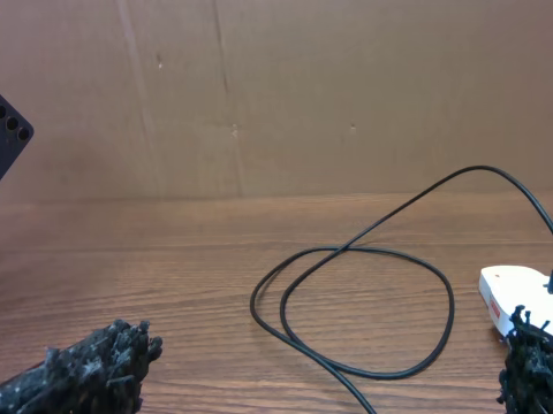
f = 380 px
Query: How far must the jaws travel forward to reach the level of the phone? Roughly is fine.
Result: The forward distance from the fingertips along the gripper's pointing direction to the phone is 10 inches.
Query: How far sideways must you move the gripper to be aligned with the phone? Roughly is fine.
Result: Seen from the wrist camera, the phone is offset from the fingertips by 12 inches left.
